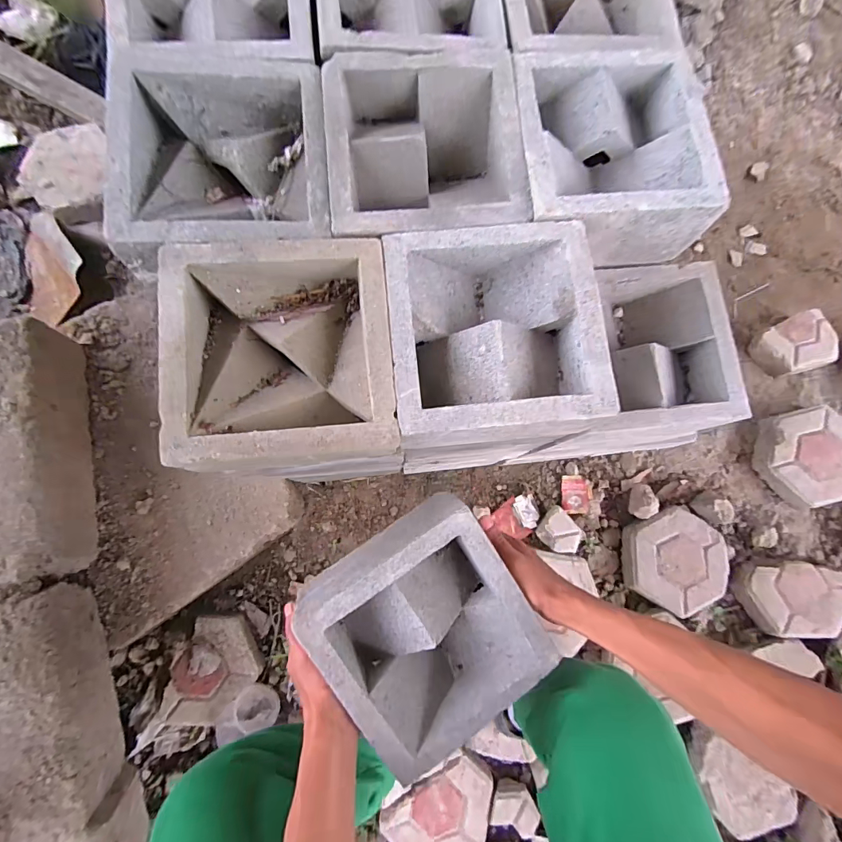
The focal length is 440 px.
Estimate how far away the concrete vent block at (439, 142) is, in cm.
47.2
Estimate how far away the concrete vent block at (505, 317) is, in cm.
43.8
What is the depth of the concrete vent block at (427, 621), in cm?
45.0
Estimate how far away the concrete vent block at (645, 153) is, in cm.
48.8
